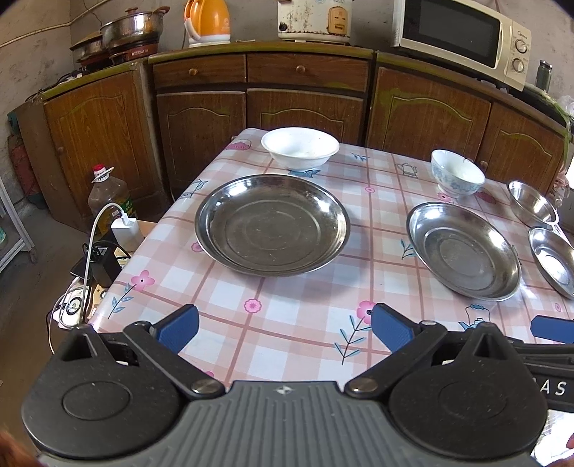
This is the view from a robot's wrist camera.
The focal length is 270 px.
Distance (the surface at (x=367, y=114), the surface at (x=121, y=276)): 78 cm
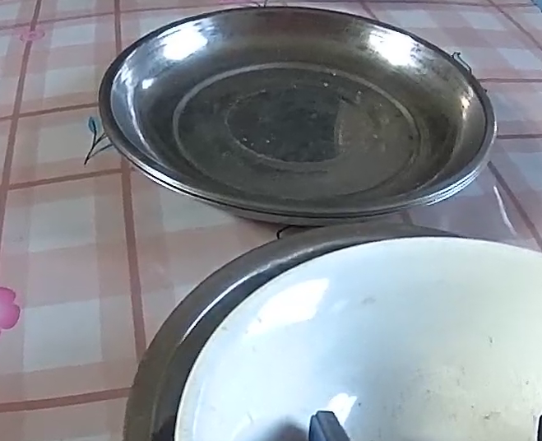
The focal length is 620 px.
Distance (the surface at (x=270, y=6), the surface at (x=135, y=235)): 20 cm
